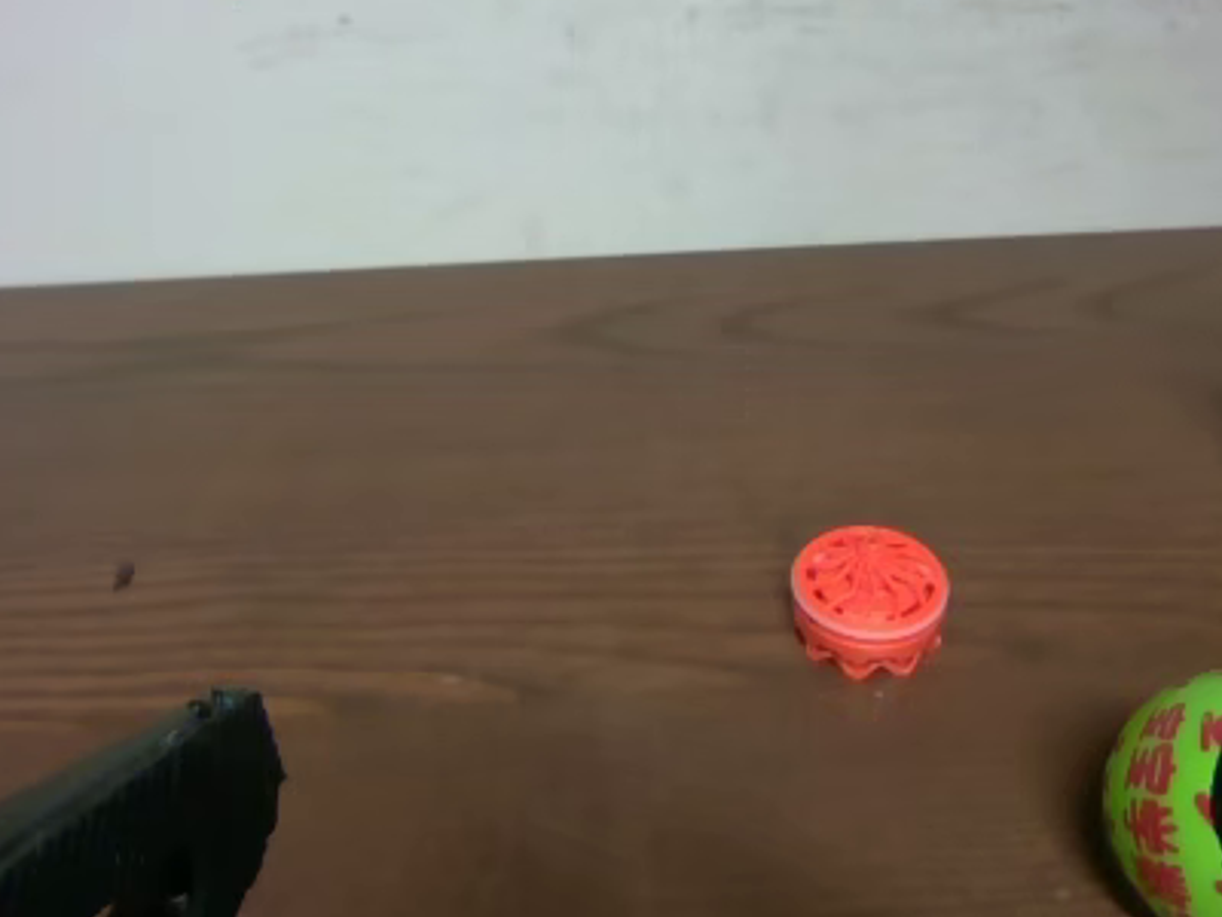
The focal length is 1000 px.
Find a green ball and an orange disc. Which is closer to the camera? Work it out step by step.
Green ball: at (1165, 753), depth ~ 23.2 cm
Orange disc: at (866, 576), depth ~ 33.2 cm
Depths: 23.2 < 33.2
Closer to the camera: green ball
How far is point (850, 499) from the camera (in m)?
0.405
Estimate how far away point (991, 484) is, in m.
0.413
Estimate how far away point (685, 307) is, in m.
0.559
